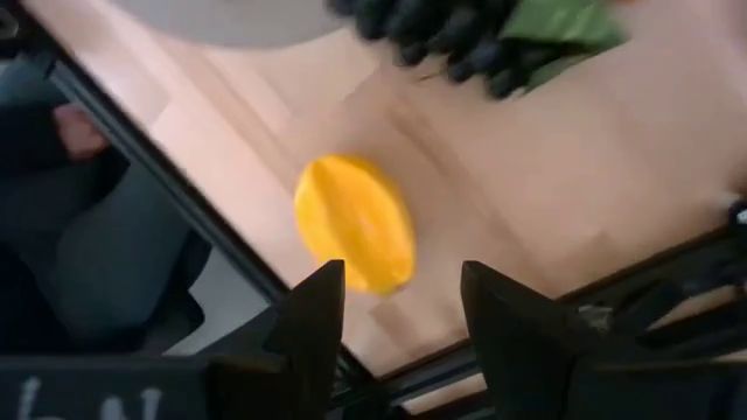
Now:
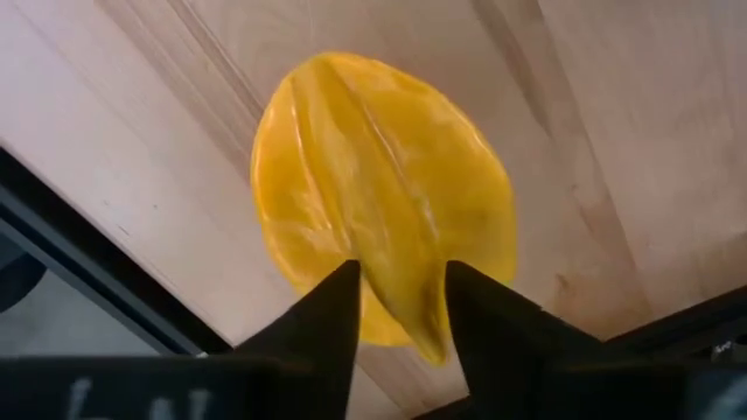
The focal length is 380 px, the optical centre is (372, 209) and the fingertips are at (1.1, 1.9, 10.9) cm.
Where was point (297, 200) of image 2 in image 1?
[312, 216]
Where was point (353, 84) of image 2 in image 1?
[330, 170]
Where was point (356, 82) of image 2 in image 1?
[332, 169]
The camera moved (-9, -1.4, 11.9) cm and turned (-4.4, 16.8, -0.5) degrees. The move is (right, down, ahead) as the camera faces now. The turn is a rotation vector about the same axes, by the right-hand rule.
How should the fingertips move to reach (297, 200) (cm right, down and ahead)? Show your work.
Match in image 1: (312, 216)
Lens distortion: small
Corrected for the turn = (312, 216) rotated by (4.4, -16.8, 0.5) degrees = (188, 185)
Shift in x = 188 − 297 = -109 px
Pixels from centre = 188 − 372 = -184 px
Depth = (focal length × move right − pixels from centre × move ahead) ÷ shift = (380 × (-9) − (-184) × 11.9) ÷ (-109) = (-3420 − (-2189.6)) ÷ (-109) = -1230.4 ÷ (-109) = 11.3 cm
Right of the camera = (x − centre x) × depth ÷ focal length = (297 − 372) × 11.3 ÷ 380 = -2.2 cm
Down from the camera = (y − centre y) × depth ÷ focal length = (200 − 209) × 11.3 ÷ 380 = -0.3 cm
From the fingertips = (right, down, depth) − fingertips = (-2.2, -0.3, 11.3) − (1.1, 1.9, 10.9) = (-3.3, -2.2, 0.4) cm
Between the fingers? no
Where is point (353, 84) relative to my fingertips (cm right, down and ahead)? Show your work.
Match in image 1: (330, 170)
Lens distortion: small
Corrected for the turn = (330, 170) rotated by (4.4, -16.8, 0.5) degrees = (209, 135)
Shift in x = 209 − 353 = -144 px
Pixels from centre = 209 − 372 = -163 px
Depth = (focal length × move right − pixels from centre × move ahead) ÷ shift = (380 × (-9) − (-163) × 11.9) ÷ (-144) = (-3420 − (-1939.7)) ÷ (-144) = -1480.3 ÷ (-144) = 10.3 cm
Right of the camera = (x − centre x) × depth ÷ focal length = (353 − 372) × 10.3 ÷ 380 = -0.5 cm
Down from the camera = (y − centre y) × depth ÷ focal length = (84 − 209) × 10.3 ÷ 380 = -3.4 cm
From the fingertips = (right, down, depth) − fingertips = (-0.5, -3.4, 10.3) − (1.1, 1.9, 10.9) = (-1.6, -5.3, -0.6) cm
Between the fingers? no
